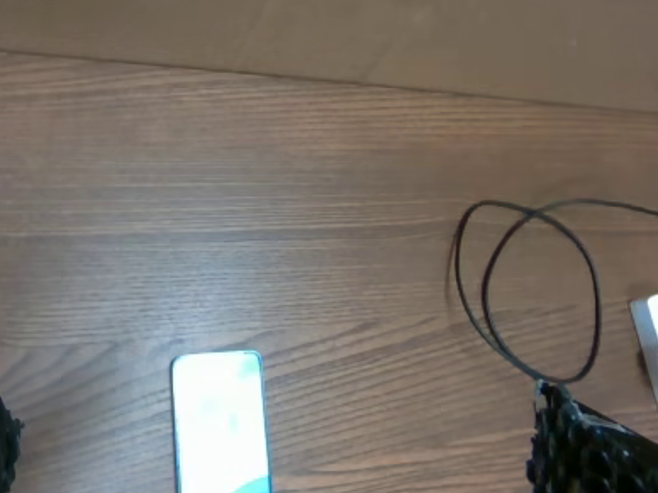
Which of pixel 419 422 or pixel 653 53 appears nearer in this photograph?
pixel 419 422

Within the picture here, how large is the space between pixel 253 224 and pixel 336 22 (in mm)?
199

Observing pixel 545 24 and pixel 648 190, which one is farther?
pixel 648 190

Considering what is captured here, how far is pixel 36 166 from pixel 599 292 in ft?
2.050

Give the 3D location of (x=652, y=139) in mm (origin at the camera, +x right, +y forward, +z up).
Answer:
(451, 806, 150)

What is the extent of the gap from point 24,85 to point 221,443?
1.136 ft

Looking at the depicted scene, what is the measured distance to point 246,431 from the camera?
1.493 feet

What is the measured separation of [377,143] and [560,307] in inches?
11.07

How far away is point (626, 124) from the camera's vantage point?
2.589 feet

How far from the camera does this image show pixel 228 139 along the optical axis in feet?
1.708

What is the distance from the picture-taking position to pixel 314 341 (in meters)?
0.510

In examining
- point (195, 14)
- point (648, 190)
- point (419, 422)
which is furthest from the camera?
point (648, 190)

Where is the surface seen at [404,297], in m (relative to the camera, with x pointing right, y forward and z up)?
(0.074, 0.563, -0.051)

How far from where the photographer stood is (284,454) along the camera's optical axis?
0.473 metres

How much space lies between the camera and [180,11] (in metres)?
0.442

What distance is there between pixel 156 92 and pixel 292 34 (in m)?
0.137

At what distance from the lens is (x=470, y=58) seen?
593 millimetres

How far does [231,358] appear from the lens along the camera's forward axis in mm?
464

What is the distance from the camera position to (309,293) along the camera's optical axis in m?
0.519

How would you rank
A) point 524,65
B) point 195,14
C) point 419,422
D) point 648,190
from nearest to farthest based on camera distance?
1. point 195,14
2. point 419,422
3. point 524,65
4. point 648,190

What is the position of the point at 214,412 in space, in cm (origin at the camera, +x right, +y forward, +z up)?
(-9.4, 44.7, -13.5)

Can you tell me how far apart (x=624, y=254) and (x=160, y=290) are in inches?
22.56

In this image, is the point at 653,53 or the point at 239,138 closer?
the point at 239,138
